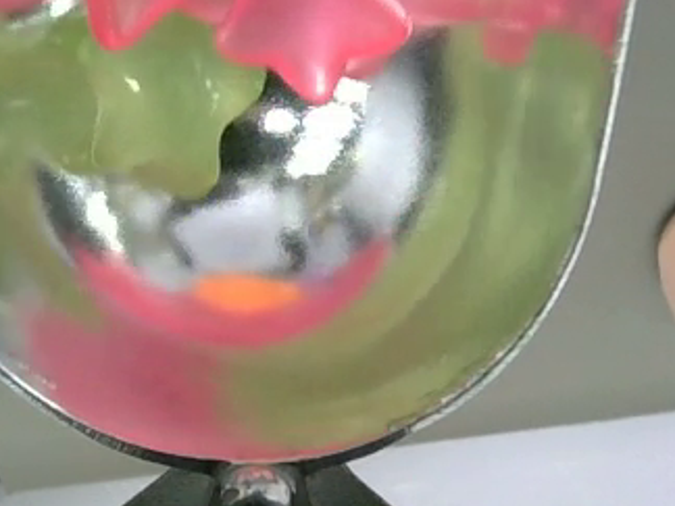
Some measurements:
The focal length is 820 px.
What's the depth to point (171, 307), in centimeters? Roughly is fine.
The camera is 7 cm from point (171, 307).
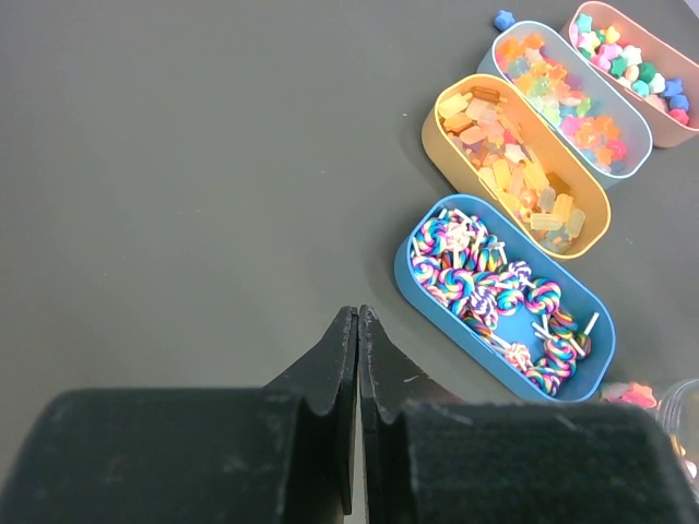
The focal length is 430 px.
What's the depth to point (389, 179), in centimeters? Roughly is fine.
The camera is 39 cm from point (389, 179).
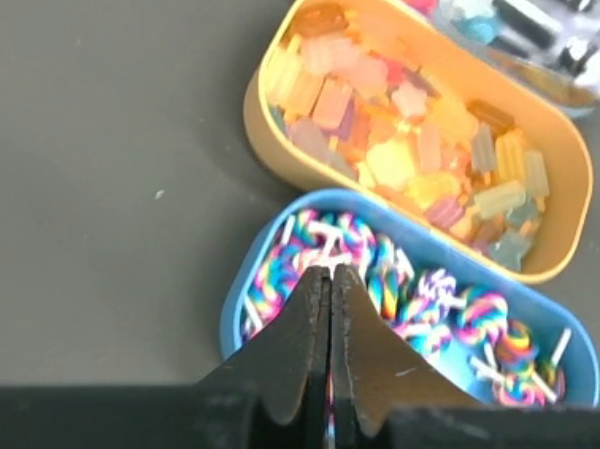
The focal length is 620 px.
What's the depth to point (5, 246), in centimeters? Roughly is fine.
The camera is 28 cm from point (5, 246).
